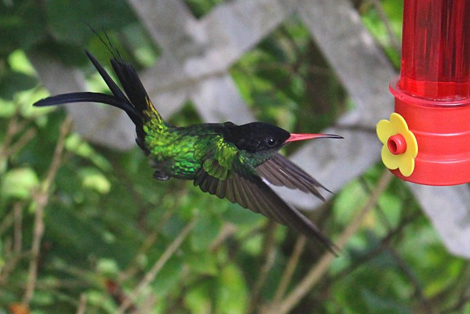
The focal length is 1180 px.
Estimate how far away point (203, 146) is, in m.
0.43
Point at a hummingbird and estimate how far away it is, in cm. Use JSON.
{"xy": [211, 152], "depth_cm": 42.8}
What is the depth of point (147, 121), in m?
0.44
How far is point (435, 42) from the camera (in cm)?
44.3
